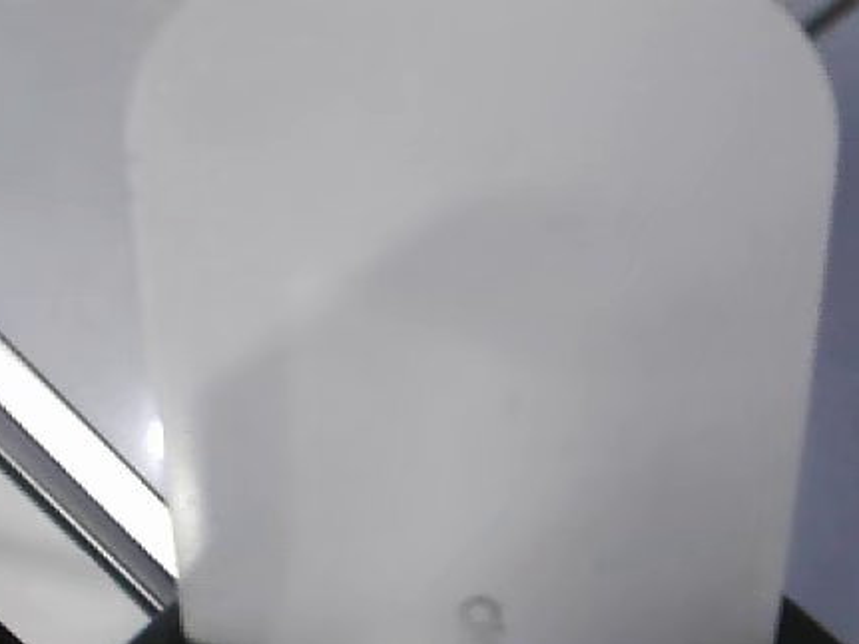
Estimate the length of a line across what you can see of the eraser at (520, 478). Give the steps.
True size ≈ 5.8 cm
Opposite edges: (168, 478), (796, 478)
Apparent size = 796 - 168 = 628 px
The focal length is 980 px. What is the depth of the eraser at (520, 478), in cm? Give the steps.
Depth = focal length · true size / apparent size = 980 · 5.8 / 628 = 9.1 cm
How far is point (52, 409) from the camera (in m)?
0.195
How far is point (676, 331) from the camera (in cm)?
8.5
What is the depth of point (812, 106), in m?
0.078
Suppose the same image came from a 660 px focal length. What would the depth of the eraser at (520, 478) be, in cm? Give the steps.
Depth = focal length · true size / apparent size = 660 · 5.8 / 628 = 6.1 cm
